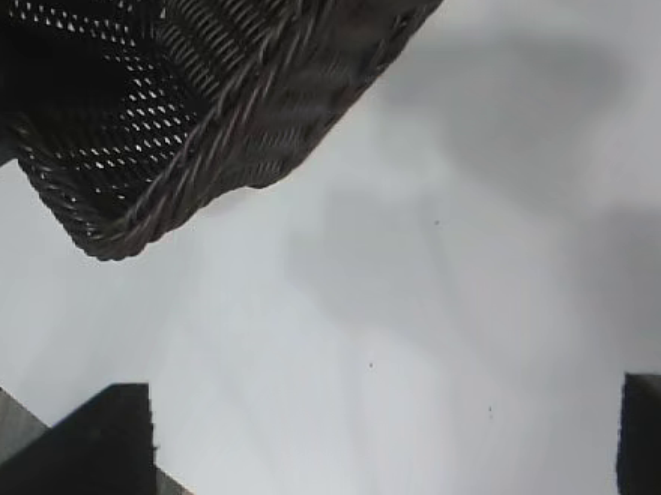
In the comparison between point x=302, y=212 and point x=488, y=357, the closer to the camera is point x=488, y=357.
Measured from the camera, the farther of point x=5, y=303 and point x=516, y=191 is point x=5, y=303.
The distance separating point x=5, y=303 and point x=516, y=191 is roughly three hundred fifty-six millimetres.
